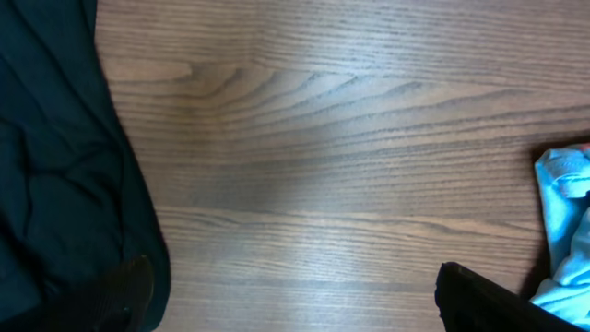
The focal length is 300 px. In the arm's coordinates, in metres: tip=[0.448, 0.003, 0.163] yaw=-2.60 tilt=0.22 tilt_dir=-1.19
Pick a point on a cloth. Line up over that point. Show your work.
Cloth: pixel (562, 166)
Going straight down, the gripper lands at: (288, 159)
Error right in the picture ~ 0.223 m
Error up in the picture ~ 0.001 m
Picture right, in the arm's axes = (cos(yaw), sin(yaw)) = (cos(-2.60), sin(-2.60)) = (-0.857, -0.516)
Picture up, in the arm's axes = (-sin(yaw), cos(yaw)) = (0.516, -0.857)
Move = error right * picture right + error up * picture up = 0.223 * (-0.857, -0.516) + 0.001 * (0.516, -0.857) = (-0.191, -0.116) m
Goal = tip + move = (0.448, 0.003) + (-0.191, -0.116) = (0.257, -0.113) m
Length of the move = sqrt((-0.191)**2 + (-0.116)**2) = 0.223 m
Lined up before moving (within 0.02 m)? 0.223 >= 0.02, so no
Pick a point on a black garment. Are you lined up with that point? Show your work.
Black garment: pixel (78, 222)
Going straight down, the gripper lands at: (288, 159)
Error right in the picture ~ -0.179 m
Error up in the picture ~ -0.053 m
Picture right, in the arm's axes = (cos(yaw), sin(yaw)) = (cos(-2.60), sin(-2.60)) = (-0.857, -0.516)
Picture up, in the arm's axes = (-sin(yaw), cos(yaw)) = (0.516, -0.857)
Move = error right * picture right + error up * picture up = -0.179 * (-0.857, -0.516) + (-0.053) * (0.516, -0.857) = (0.126, 0.138) m
Goal = tip + move = (0.448, 0.003) + (0.126, 0.138) = (0.574, 0.141) m
Length of the move = sqrt(0.126**2 + 0.138**2) = 0.187 m
Lined up (within 0.02 m)? 0.187 >= 0.02, so no
